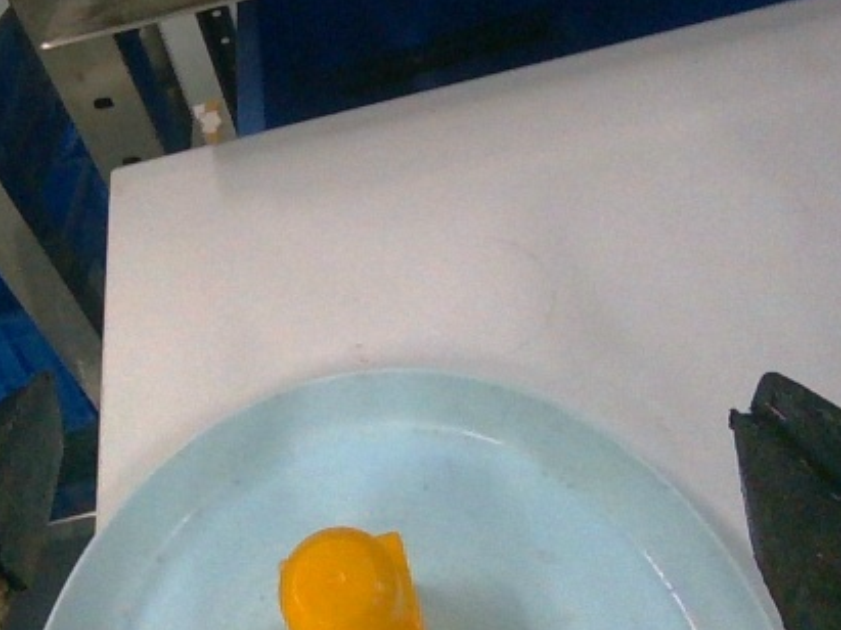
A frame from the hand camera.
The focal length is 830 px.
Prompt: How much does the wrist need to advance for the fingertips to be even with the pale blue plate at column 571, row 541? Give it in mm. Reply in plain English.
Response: The approach depth from the fingertips to the pale blue plate at column 571, row 541 is about 75 millimeters.

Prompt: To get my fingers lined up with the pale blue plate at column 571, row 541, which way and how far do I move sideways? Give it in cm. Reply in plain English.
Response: The lateral offset of the pale blue plate at column 571, row 541 from the gripper fingertips is 6.1 centimeters to the right.

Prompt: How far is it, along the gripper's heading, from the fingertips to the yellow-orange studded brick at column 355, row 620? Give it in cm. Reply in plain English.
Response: The fingertips would draw even with the yellow-orange studded brick at column 355, row 620 after a forward move of 2.8 centimeters.

